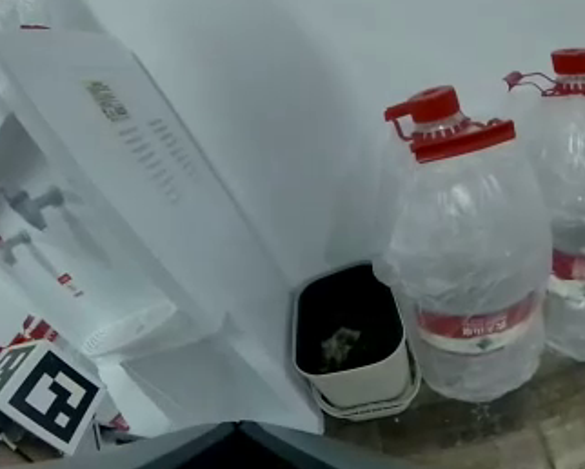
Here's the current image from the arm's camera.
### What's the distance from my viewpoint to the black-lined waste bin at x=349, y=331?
about 20.5in

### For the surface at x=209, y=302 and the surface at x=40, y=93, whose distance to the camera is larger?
the surface at x=209, y=302

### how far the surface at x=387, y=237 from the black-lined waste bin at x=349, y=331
about 9.7in

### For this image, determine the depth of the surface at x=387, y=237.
about 14.1in

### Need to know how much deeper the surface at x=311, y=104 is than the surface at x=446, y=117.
about 5.9in

